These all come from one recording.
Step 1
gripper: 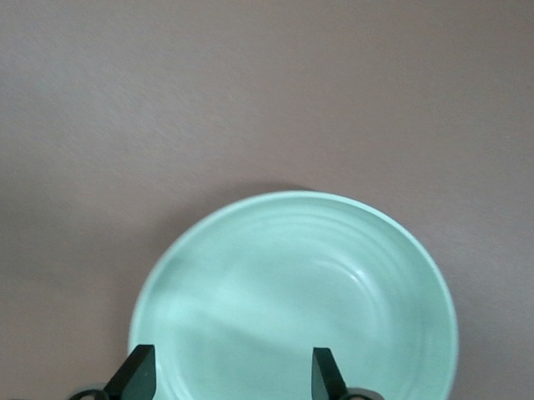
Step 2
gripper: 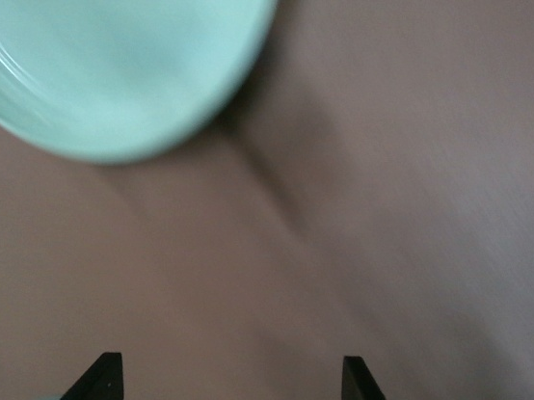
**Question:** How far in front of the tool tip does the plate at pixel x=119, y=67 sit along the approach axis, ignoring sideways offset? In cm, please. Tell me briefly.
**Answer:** 4 cm along the approach axis.

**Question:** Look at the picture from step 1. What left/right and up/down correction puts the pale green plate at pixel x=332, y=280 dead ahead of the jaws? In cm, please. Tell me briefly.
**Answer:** 6 cm right and 3 cm up, then it's aligned.

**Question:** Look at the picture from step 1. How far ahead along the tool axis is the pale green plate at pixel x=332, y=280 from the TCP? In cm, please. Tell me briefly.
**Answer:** Close to 8 cm.

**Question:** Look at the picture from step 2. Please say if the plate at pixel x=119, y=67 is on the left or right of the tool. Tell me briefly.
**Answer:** My answer: left.

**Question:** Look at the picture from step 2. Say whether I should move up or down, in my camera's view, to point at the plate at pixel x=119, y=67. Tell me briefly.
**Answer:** Looks like up.

